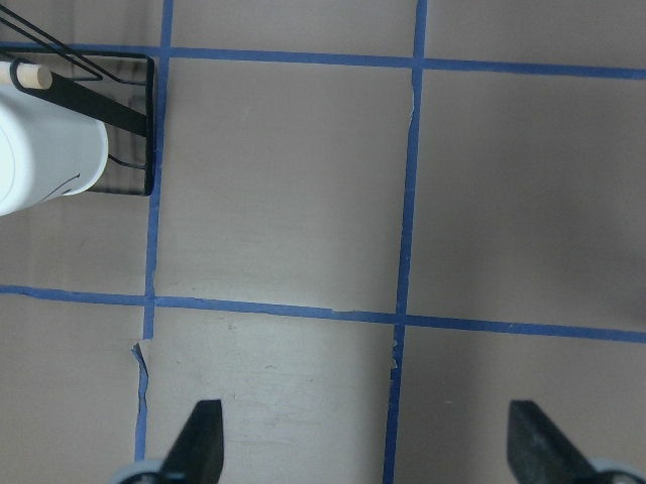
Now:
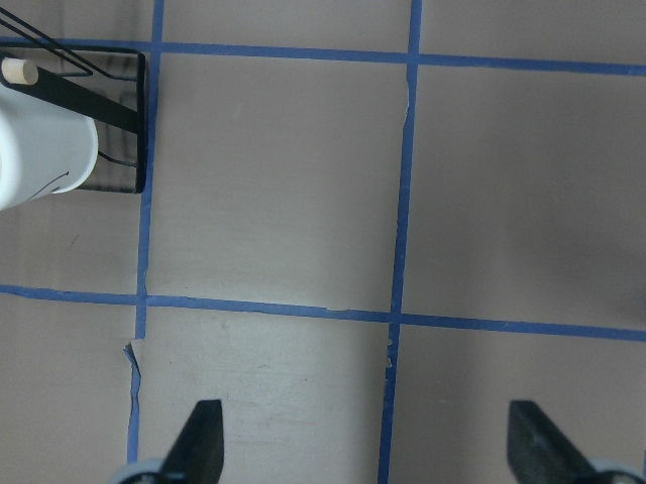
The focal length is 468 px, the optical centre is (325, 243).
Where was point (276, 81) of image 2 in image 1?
[282, 85]
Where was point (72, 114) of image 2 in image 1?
[83, 118]
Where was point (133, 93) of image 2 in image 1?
[142, 97]
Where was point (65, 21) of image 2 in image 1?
[75, 27]
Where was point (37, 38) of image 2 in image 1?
[49, 44]
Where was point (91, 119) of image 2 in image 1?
[101, 123]
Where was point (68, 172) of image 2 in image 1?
[78, 175]
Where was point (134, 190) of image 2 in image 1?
[143, 192]
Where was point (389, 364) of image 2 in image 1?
[394, 365]
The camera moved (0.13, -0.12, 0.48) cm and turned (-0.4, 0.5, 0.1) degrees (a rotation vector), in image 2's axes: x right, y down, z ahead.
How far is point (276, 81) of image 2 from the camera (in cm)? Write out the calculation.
In image 1: (282, 85)
Lens distortion: small
Corrected for the turn = (282, 85) rotated by (0.4, -0.5, -0.1) degrees = (277, 81)
Parallax in x = 277 - 276 = 1 px, too small to triangulate
Depth by eye ≈ 43.4 cm
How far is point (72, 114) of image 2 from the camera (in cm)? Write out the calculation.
In image 1: (83, 118)
Lens distortion: small
Corrected for the turn = (83, 118) rotated by (0.4, -0.5, -0.1) degrees = (77, 114)
Parallax in x = 77 - 72 = 5 px, too small to triangulate
Depth by eye ≈ 33.9 cm
